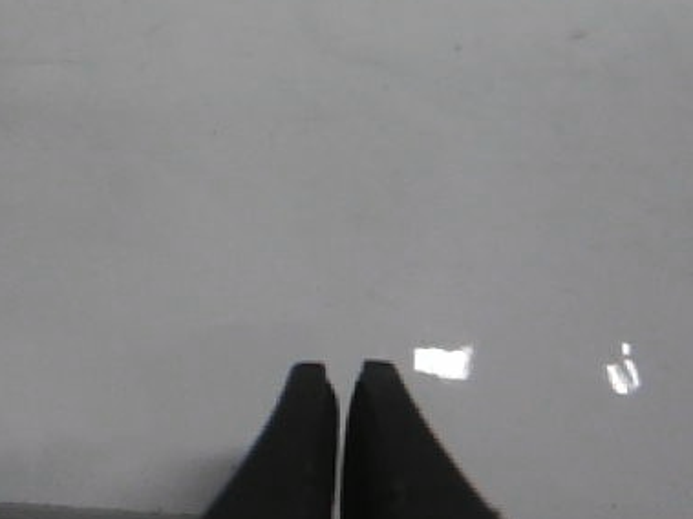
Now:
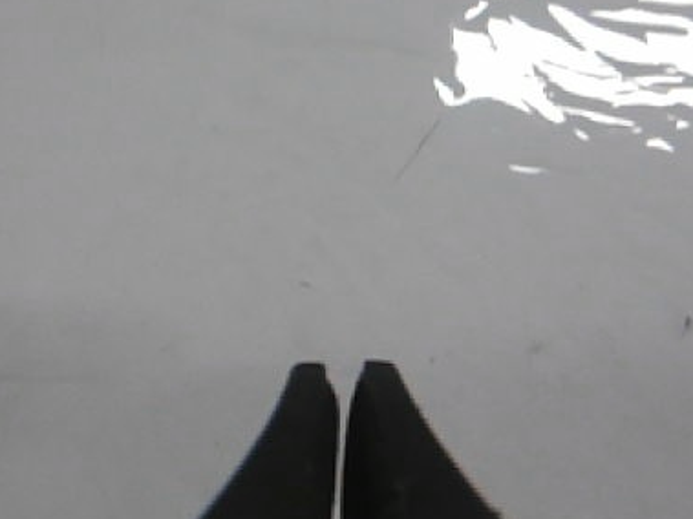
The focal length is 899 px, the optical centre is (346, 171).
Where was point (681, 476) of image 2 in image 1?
out of view
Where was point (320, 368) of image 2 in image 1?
on the gripper
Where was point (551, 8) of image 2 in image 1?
out of view
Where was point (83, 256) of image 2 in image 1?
out of view
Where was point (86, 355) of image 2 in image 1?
[62, 35]
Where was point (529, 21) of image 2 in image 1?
out of view
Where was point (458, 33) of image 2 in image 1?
out of view
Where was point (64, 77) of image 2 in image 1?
out of view
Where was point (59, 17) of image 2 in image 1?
out of view
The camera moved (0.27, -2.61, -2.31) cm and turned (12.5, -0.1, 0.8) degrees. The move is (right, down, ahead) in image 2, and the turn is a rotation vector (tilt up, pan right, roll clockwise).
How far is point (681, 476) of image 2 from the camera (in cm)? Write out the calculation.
Same point in image 1: out of view, so can't triangulate
Estimated depth ≈ 17.9 cm
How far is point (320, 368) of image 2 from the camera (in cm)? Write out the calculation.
Same point in image 1: it moves with the camera, so can't triangulate
Estimated depth ≈ 10.8 cm
